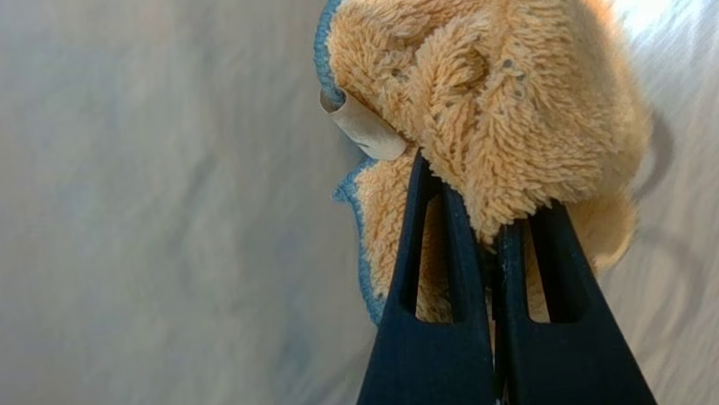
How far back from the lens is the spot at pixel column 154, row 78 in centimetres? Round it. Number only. 24
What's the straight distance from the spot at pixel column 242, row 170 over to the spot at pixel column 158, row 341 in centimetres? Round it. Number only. 11
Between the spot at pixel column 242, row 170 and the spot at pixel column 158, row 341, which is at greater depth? spot at pixel column 158, row 341
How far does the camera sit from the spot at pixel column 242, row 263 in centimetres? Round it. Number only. 27
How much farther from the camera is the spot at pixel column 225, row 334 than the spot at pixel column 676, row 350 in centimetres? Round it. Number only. 5
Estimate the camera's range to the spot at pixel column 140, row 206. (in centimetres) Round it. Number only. 27
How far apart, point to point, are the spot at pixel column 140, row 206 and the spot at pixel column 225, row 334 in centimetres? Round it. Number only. 8
